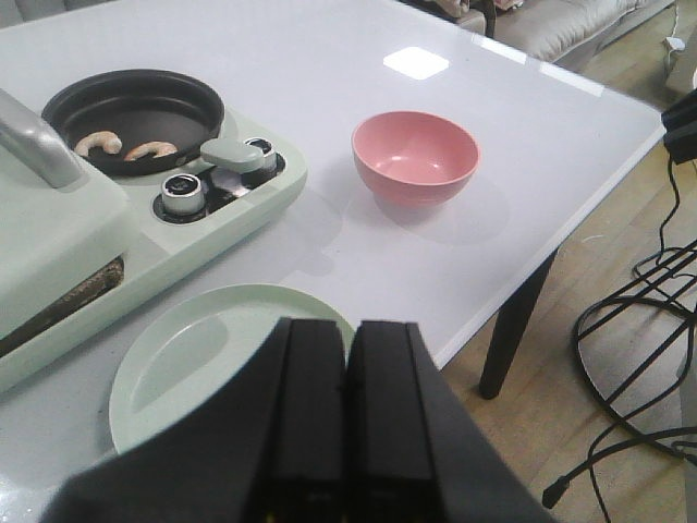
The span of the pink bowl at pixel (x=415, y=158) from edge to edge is 13 centimeters.
